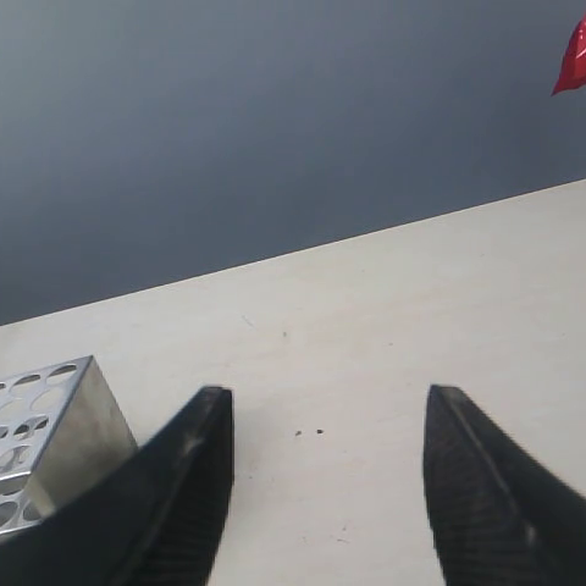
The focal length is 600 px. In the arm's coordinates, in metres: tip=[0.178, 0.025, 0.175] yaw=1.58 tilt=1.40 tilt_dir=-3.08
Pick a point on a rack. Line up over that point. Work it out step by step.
Rack: pixel (17, 427)
Going straight down, the gripper lands: below the picture
Gap right in the picture ≈ -0.225 m
Gap up in the picture ≈ 0.178 m
Picture right, in the arm's axes = (cos(yaw), sin(yaw)) = (cos(1.58), sin(1.58)) = (-0.009, 1.000)
Picture up, in the arm's axes = (-sin(yaw), cos(yaw)) = (-1.000, -0.009)
Move = gap right · picture right + gap up · picture up = -0.225 · (-0.009, 1.000) + 0.178 · (-1.000, -0.009) = (-0.176, -0.227) m
Target = tip + move = (0.178, 0.025) + (-0.176, -0.227) = (0.002, -0.202) m
Distance to move = √((-0.176)² + (-0.227)²) = 0.287 m
Lined up to begin with (within 0.02 m)? 0.287 ≥ 0.02, so no
